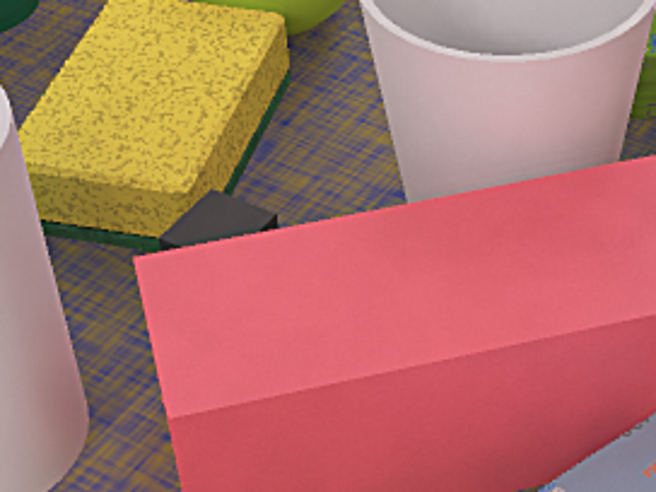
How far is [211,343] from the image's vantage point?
0.45 metres

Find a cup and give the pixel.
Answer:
(505,6)

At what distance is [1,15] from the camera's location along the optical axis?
0.67m

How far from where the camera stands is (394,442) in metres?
0.45

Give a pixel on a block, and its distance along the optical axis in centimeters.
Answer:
(469, 343), 44.1 centimeters

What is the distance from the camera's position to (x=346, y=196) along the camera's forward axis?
1.917ft

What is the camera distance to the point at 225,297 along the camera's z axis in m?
0.46
